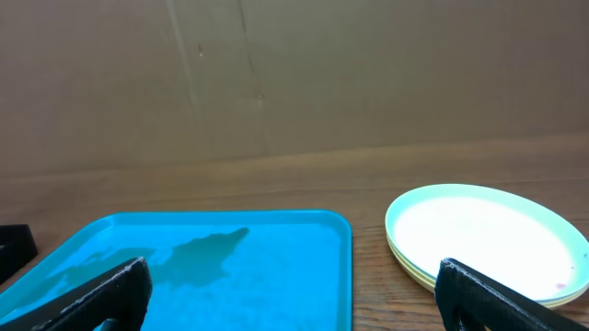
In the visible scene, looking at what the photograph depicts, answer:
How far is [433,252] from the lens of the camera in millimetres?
327

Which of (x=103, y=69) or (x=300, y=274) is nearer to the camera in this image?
(x=300, y=274)

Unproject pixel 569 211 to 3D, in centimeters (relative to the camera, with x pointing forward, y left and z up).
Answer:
(35.6, -33.4, -5.7)

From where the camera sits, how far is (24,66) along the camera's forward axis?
657mm

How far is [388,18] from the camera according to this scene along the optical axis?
508 mm

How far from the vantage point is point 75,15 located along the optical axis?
592 mm

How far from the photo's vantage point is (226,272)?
13.88 inches

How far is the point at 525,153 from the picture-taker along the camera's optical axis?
0.495 metres

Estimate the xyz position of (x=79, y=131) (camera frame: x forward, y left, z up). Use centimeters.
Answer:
(70.9, 50.9, 7.8)

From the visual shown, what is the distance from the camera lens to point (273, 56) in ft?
1.860

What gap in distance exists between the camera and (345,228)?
14.86 inches

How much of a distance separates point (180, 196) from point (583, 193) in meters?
0.604

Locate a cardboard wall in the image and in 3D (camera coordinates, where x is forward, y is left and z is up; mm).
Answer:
(277,74), at (580, 28, 176)

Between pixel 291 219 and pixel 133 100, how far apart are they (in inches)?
18.47

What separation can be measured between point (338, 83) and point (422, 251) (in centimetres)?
35.1

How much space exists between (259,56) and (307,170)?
23.8cm

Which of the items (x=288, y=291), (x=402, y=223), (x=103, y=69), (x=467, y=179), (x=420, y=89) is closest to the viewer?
(x=288, y=291)

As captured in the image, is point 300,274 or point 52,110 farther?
point 52,110
